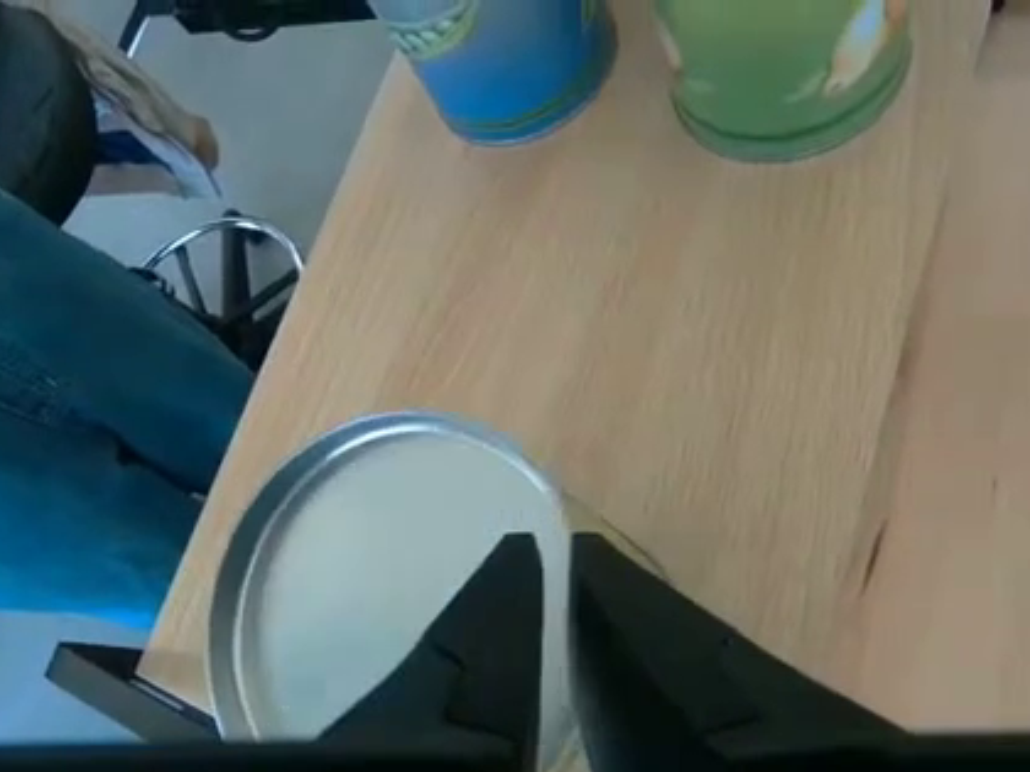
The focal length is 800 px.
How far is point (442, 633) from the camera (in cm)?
7.3
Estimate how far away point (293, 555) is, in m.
0.141
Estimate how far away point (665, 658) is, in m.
0.070
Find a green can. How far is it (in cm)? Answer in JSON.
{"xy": [790, 64], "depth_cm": 19.9}
